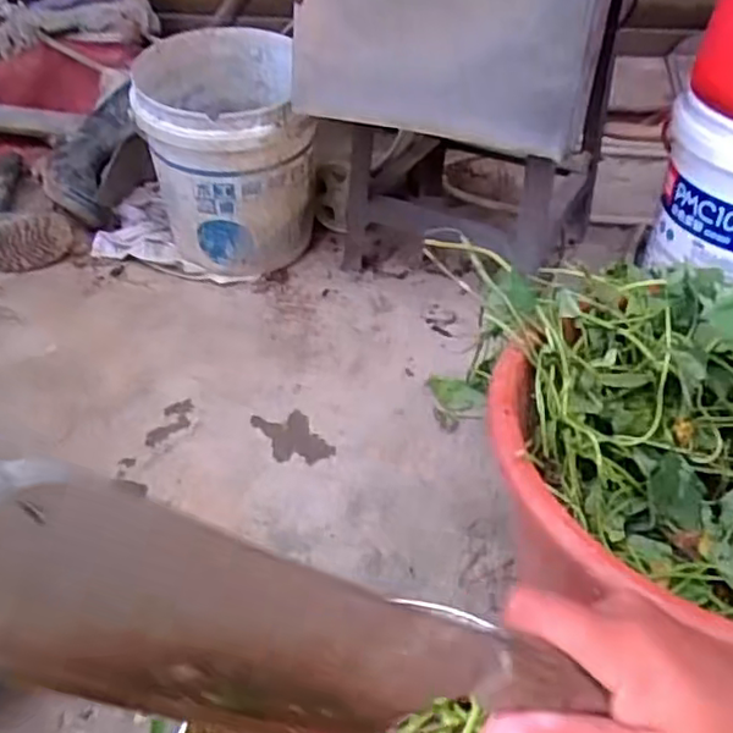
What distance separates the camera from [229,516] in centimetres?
90.5

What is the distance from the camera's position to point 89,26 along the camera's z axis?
144.6 centimetres

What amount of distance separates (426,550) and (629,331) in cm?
34.4

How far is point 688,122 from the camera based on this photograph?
1046mm

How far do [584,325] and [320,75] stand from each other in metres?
0.461

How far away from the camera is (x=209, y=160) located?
106.7cm

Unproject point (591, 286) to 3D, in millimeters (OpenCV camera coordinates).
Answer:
(252, -89, 854)

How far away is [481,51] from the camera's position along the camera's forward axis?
3.055 feet

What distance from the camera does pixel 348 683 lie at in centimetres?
25.2

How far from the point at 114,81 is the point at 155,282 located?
1.486 feet

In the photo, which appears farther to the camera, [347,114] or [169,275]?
[169,275]

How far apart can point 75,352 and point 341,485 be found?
1.443 ft

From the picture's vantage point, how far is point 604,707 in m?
0.267

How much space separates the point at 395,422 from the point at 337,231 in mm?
471

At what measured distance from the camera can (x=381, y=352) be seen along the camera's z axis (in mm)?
1153

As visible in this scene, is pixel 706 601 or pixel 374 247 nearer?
pixel 706 601

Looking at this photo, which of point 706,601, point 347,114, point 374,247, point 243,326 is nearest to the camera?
point 706,601

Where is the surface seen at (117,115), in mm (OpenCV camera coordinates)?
(-449, -454, 1381)

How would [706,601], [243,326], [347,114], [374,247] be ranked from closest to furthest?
[706,601] < [347,114] < [243,326] < [374,247]

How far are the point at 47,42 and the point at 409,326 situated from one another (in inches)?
35.46

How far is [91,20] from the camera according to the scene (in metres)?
1.445

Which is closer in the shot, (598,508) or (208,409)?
(598,508)

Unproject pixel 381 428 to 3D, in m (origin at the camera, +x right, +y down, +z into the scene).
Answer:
(0.021, 0.085, 1.049)
